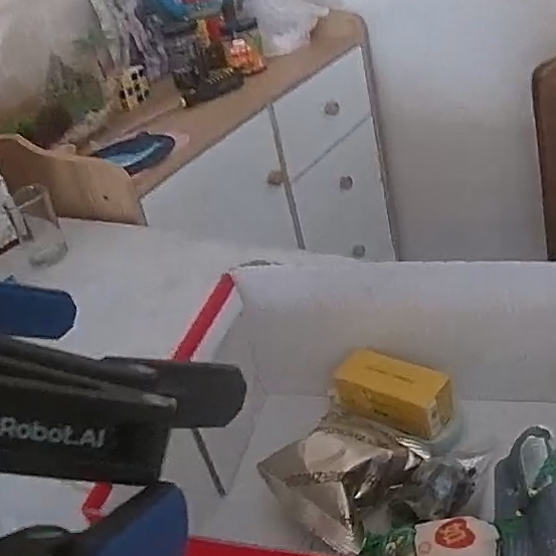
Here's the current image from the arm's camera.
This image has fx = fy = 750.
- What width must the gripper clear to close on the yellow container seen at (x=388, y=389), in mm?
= 40
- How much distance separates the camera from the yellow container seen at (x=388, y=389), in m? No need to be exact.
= 0.46
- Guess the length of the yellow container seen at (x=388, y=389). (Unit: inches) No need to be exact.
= 3
